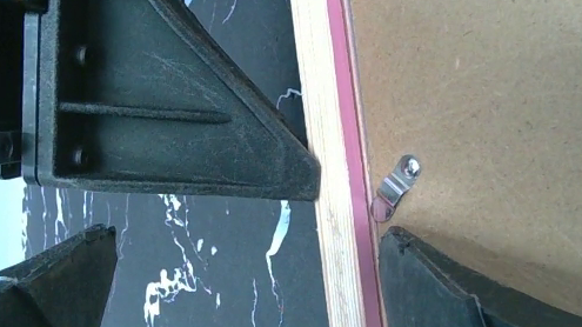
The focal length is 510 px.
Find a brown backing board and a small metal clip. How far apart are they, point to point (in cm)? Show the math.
Brown backing board: at (561, 8), depth ≈ 11.4 cm
Small metal clip: at (399, 181), depth ≈ 14.9 cm
Offset in the image plane ≈ 4.8 cm
Depth offset = 14.9 - 11.4 = 3.5 cm
Distance = √(offset in the image plane² + depth offset²) = √(4.8² + 3.5²) = 5.9 cm
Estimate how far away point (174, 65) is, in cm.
15.3
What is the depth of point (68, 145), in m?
0.15
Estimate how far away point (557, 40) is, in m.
0.12
